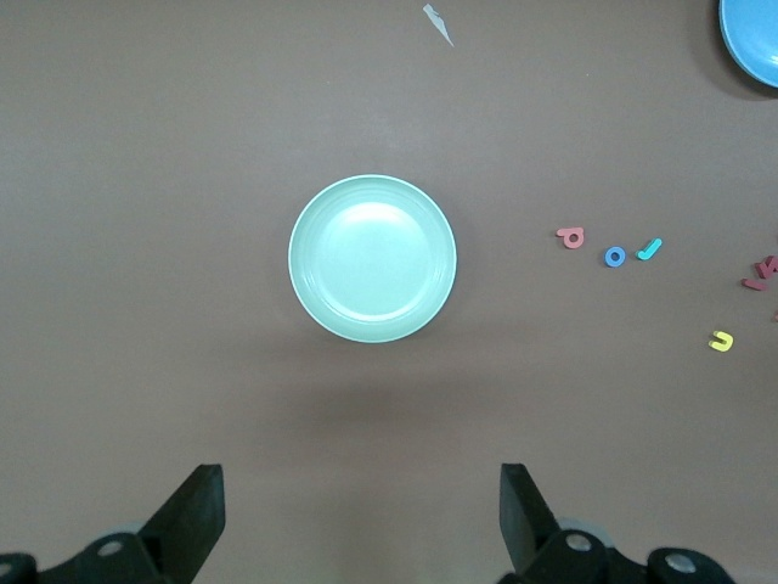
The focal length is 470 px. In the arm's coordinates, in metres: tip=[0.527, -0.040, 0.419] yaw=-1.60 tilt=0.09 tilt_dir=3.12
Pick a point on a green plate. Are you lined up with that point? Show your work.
Green plate: pixel (371, 246)
Going straight down, the gripper lands at: (384, 285)
Offset right in the picture ~ -0.014 m
Offset up in the picture ~ 0.049 m
Picture right, in the arm's axes = (cos(yaw), sin(yaw)) = (cos(-1.60), sin(-1.60)) = (-0.029, -1.000)
Picture up, in the arm's axes = (-sin(yaw), cos(yaw)) = (1.000, -0.029)
Move = offset right * picture right + offset up * picture up = -0.014 * (-0.029, -1.000) + 0.049 * (1.000, -0.029) = (0.049, 0.013) m
Goal = tip + move = (0.527, -0.040) + (0.049, 0.013) = (0.576, -0.027) m
Length of the move = sqrt(0.049**2 + 0.013**2) = 0.051 m
Lined up (within 0.02 m)? 0.051 >= 0.02, so no
